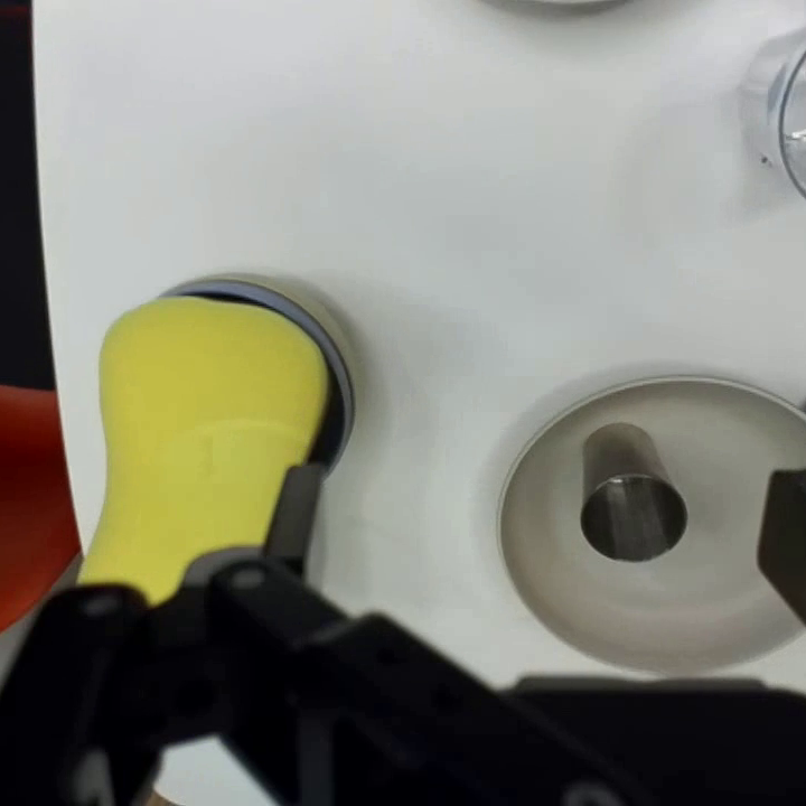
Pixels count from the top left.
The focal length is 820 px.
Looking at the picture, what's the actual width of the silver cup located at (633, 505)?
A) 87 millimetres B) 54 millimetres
B

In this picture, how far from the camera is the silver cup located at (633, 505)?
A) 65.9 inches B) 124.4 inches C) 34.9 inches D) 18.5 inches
D

